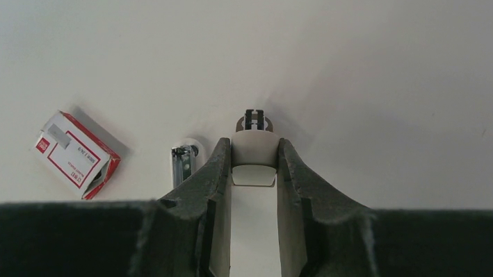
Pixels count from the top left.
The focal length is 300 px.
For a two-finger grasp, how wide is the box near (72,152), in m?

Maybe 0.040 m.

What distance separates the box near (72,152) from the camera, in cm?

23.0 cm or so.

